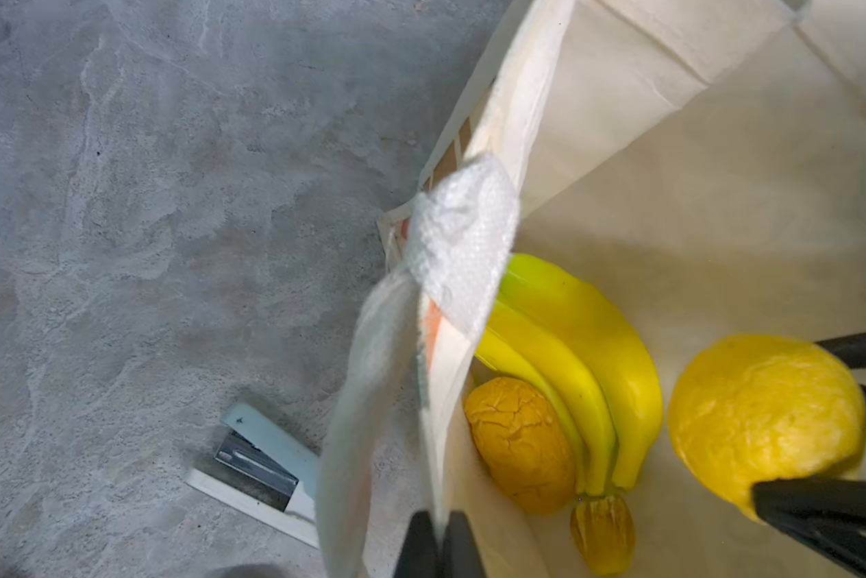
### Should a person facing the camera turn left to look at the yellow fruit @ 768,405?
yes

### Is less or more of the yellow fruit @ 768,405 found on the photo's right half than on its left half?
more

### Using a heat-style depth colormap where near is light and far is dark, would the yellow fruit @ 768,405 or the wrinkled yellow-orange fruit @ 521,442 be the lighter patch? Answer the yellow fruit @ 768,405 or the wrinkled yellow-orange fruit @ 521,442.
the yellow fruit

